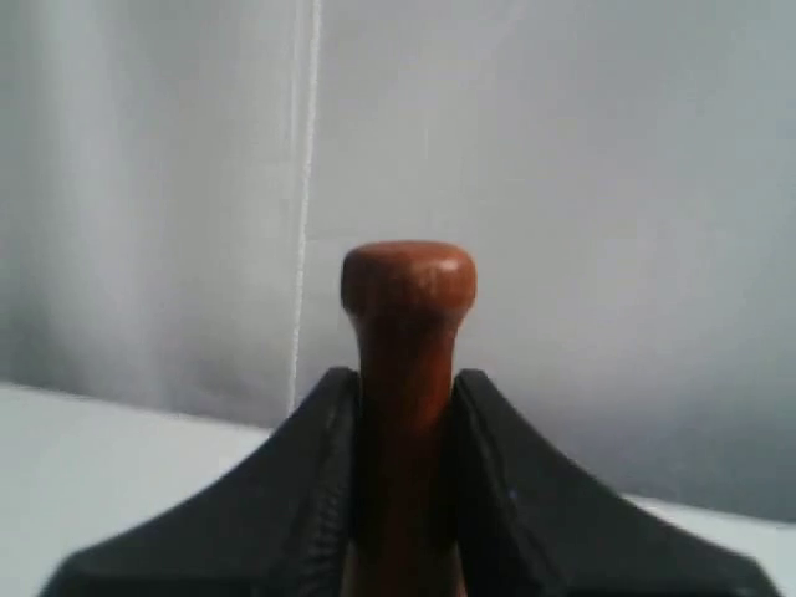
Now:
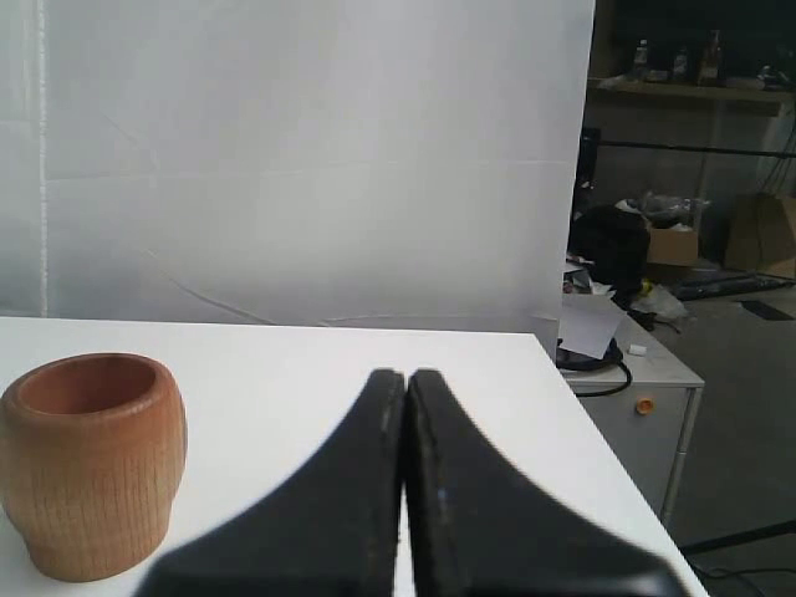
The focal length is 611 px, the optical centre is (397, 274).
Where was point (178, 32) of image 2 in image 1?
[491, 38]
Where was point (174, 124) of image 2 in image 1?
[471, 168]
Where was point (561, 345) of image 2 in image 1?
out of view
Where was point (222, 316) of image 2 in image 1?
hidden
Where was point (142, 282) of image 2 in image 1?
hidden
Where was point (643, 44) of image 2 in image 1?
out of view
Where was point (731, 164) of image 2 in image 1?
out of view
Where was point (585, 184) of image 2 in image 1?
out of view
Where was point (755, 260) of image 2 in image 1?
out of view
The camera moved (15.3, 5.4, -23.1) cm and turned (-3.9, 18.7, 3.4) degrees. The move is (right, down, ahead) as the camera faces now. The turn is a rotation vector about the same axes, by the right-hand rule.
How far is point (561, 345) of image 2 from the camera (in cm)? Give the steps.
Same point in image 1: out of view, so can't triangulate
Depth ≈ 106.9 cm
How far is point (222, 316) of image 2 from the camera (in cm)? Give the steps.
Same point in image 1: hidden, so can't triangulate
Depth ≈ 82.3 cm
